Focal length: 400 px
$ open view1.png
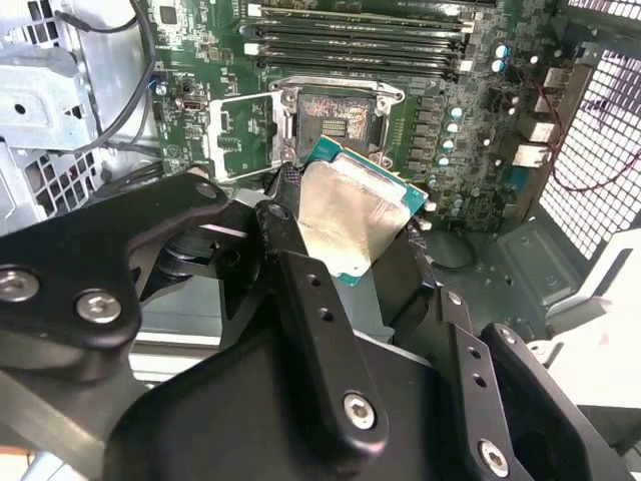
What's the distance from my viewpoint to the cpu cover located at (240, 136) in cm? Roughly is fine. 32
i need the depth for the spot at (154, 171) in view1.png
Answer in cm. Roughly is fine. 35
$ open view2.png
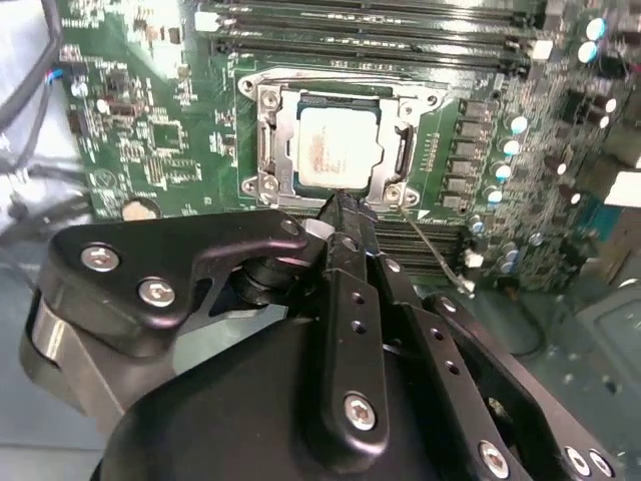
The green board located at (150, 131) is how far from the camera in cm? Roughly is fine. 21
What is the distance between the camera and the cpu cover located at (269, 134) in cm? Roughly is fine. 21
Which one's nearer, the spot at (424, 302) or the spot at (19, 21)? spot at (424, 302)
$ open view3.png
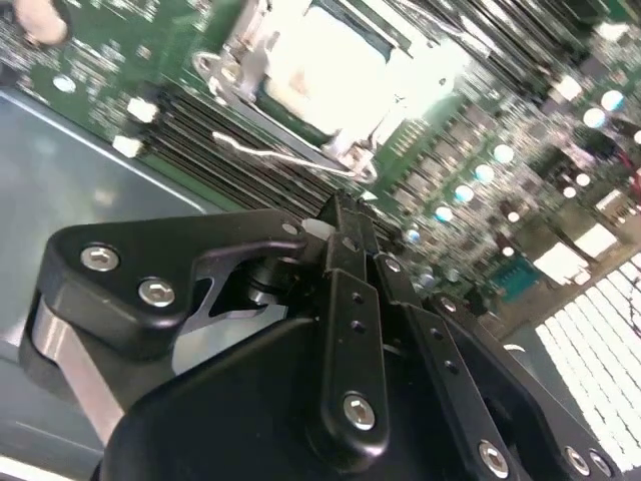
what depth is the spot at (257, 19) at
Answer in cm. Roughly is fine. 17
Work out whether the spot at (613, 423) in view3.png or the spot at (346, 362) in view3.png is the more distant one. spot at (613, 423) in view3.png
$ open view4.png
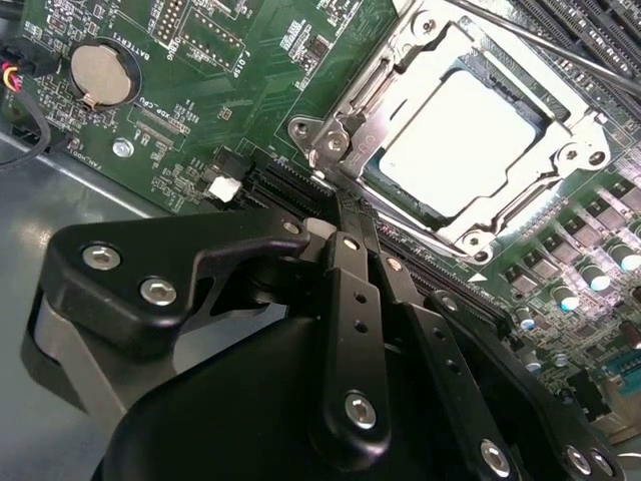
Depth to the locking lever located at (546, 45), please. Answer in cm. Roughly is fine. 12
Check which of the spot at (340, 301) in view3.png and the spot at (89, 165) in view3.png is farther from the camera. spot at (89, 165) in view3.png
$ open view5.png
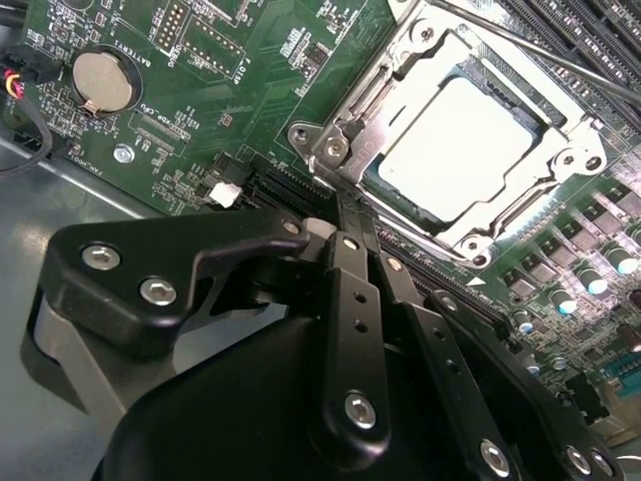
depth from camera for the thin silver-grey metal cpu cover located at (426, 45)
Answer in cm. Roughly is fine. 12
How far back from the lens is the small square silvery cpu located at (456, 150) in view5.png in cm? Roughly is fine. 14
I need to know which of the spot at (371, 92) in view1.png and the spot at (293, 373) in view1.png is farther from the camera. spot at (371, 92) in view1.png
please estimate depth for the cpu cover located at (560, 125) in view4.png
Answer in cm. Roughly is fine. 13
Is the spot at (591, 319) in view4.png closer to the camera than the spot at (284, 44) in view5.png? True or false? false
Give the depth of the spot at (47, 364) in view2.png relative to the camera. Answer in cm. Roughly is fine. 7
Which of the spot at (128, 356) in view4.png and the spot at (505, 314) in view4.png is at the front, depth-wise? spot at (128, 356) in view4.png
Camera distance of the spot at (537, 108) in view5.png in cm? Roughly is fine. 13
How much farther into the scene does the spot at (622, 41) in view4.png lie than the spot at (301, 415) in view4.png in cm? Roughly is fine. 6
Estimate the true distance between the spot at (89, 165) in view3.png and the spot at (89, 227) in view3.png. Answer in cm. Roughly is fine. 15
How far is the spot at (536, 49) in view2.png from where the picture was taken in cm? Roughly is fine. 17
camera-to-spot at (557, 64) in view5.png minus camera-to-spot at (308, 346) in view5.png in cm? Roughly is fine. 5
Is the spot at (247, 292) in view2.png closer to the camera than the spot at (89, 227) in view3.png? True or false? false
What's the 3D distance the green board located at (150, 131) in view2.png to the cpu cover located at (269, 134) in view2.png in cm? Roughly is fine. 7
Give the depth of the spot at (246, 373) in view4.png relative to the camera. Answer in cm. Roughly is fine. 7
